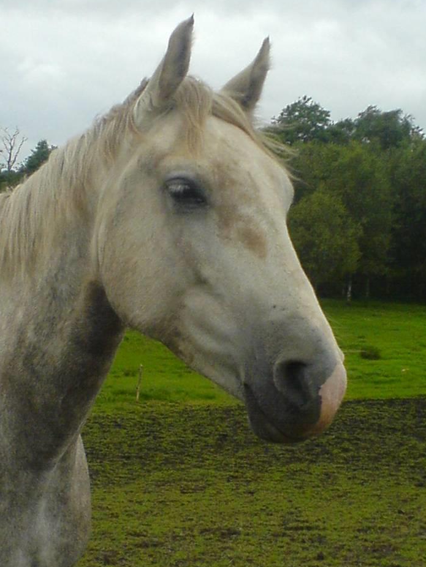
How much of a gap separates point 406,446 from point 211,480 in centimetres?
384

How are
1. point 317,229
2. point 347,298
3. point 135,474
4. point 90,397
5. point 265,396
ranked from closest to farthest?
point 265,396
point 90,397
point 135,474
point 317,229
point 347,298

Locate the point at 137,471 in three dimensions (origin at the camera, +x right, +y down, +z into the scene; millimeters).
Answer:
(-1057, 2642, 9365)

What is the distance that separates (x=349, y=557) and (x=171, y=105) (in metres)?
5.48

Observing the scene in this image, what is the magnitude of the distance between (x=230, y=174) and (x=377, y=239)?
46.4 meters

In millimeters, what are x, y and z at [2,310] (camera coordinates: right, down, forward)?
(-882, 111, 2790)

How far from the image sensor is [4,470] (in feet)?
8.81

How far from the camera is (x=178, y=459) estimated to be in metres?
10.0

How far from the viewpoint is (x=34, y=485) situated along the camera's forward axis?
2.72m

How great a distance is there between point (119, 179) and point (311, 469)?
8090 mm

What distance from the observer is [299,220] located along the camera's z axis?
122 ft

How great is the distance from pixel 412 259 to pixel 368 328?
22763 mm

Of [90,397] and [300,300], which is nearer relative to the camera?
[300,300]

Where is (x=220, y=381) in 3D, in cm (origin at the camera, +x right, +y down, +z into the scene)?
(2, 33, 225)

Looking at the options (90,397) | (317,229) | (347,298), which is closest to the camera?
(90,397)

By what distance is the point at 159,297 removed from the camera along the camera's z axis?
2332mm

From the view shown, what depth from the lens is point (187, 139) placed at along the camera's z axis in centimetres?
235

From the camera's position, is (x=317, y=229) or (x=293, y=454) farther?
(x=317, y=229)

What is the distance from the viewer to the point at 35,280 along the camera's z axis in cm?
269

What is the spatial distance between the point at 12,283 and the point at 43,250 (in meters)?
0.22

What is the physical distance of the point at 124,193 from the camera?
2.42m

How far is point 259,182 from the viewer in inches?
90.4

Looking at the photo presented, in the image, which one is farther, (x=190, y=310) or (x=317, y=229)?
(x=317, y=229)
